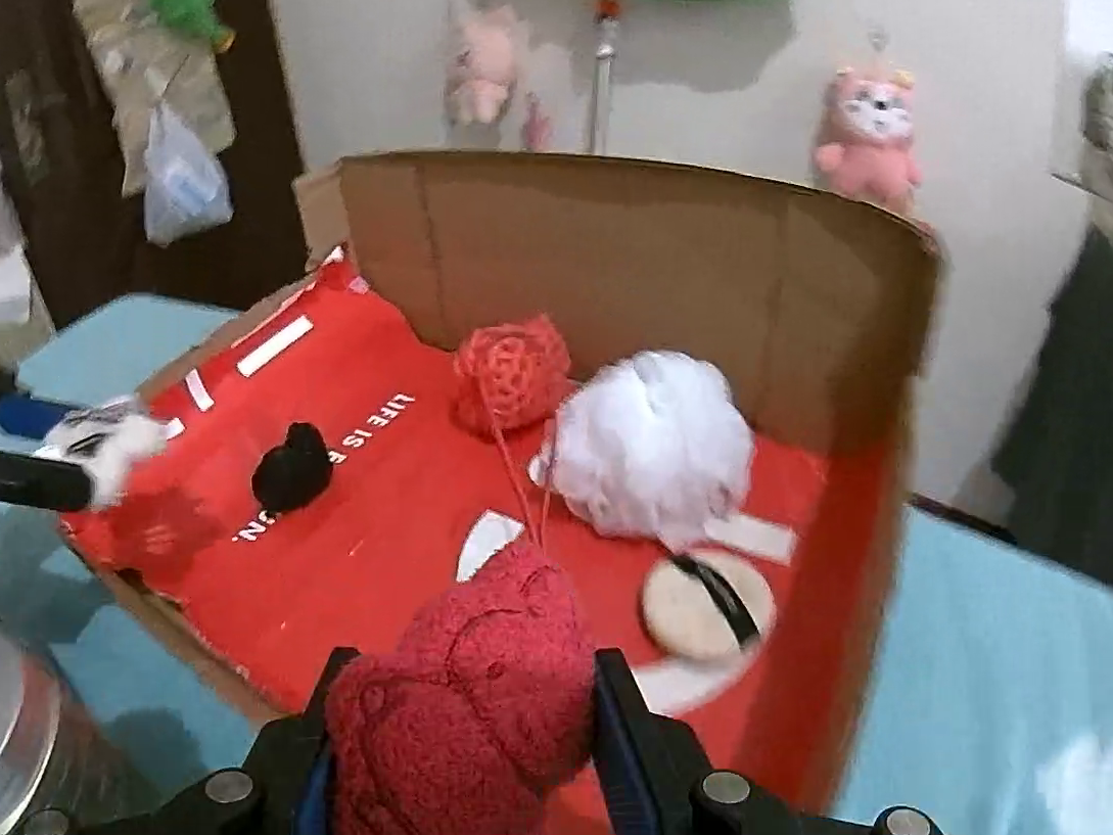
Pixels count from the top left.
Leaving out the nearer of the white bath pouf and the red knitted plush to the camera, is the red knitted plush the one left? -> no
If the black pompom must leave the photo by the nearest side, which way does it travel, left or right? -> left
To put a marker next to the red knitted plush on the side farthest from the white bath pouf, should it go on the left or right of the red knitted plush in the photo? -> left
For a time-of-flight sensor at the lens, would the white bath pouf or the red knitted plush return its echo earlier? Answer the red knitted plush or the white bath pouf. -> the red knitted plush
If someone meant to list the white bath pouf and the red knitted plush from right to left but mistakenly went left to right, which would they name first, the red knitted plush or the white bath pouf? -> the red knitted plush
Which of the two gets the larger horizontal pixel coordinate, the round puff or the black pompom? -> the round puff
